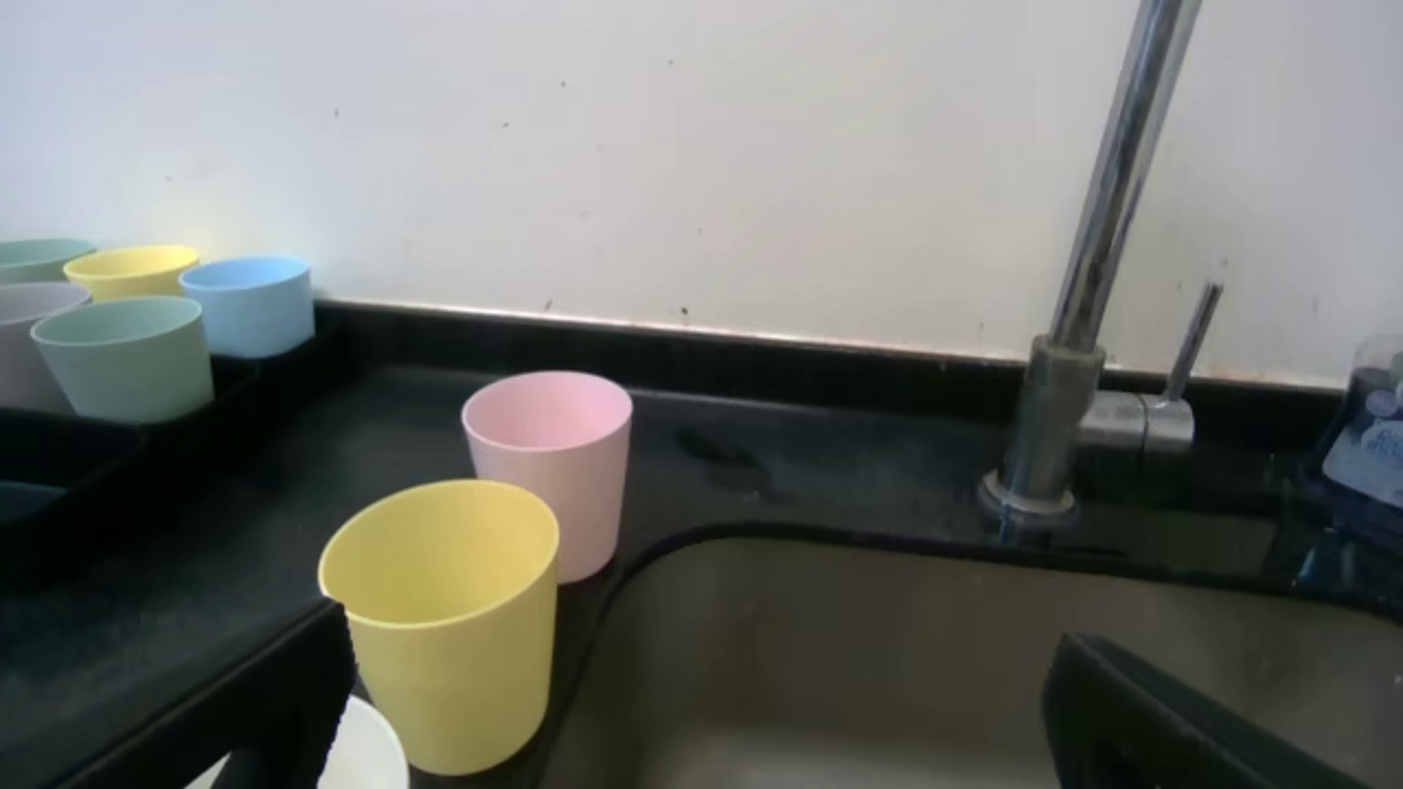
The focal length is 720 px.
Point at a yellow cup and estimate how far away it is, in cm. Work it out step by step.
Position in the image: (435, 570)
Opposite edges: (408, 490), (524, 741)
Span in the image = sqrt((524 - 408)^2 + (741 - 490)^2) = 277 px
Physical span ≈ 10.0 cm
Distance = focal length * physical span / span in the image = 720 * 10.0 / 277 = 26.0 cm
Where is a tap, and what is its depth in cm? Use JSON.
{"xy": [1068, 417], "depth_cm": 37.6}
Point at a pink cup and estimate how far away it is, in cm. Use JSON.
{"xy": [549, 419], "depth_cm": 35.8}
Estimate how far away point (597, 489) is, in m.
0.33
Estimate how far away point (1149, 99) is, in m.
0.32
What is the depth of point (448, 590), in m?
0.28
